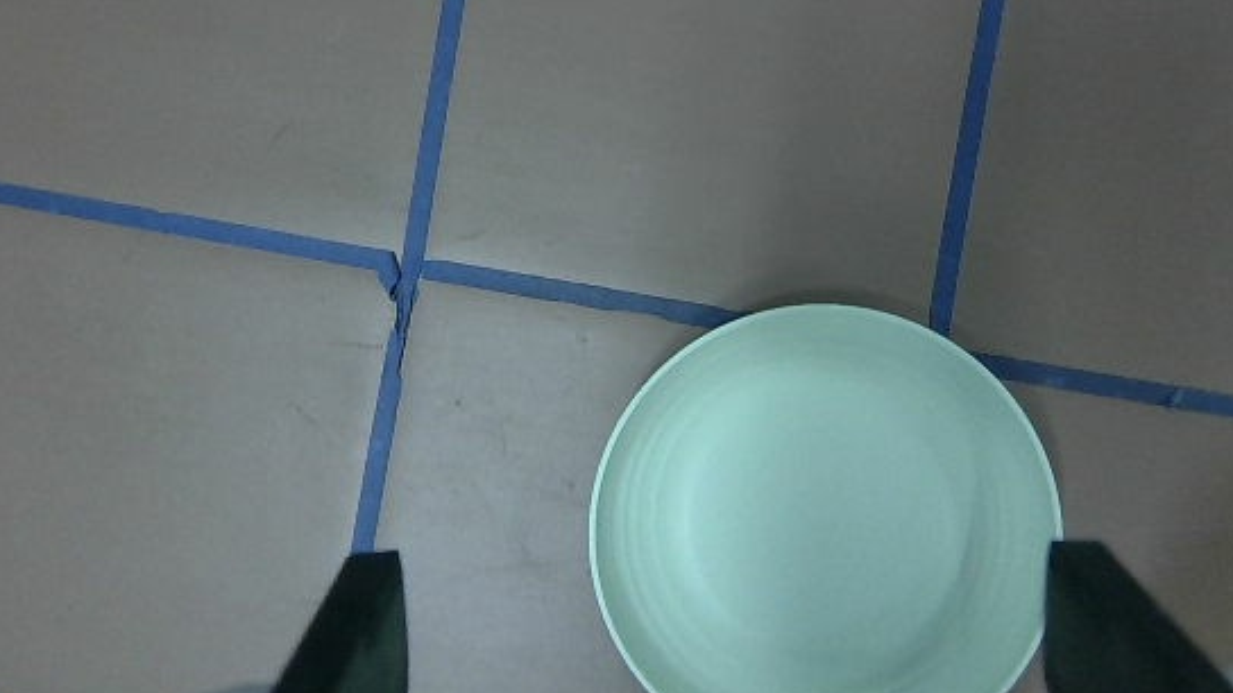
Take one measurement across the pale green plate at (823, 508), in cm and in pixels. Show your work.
True size ≈ 19.8 cm
Edges: (590, 523), (1059, 523)
Apparent size = 1059 - 590 = 469 px
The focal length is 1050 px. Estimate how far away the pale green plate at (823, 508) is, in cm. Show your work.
Depth = focal length · true size / apparent size = 1050 · 19.8 / 469 = 44.3 cm
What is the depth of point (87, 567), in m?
0.48
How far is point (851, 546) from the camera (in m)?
0.47
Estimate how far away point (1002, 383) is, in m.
0.47
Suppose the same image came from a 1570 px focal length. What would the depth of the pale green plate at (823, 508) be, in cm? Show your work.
Depth = focal length · true size / apparent size = 1570 · 19.8 / 469 = 66.3 cm
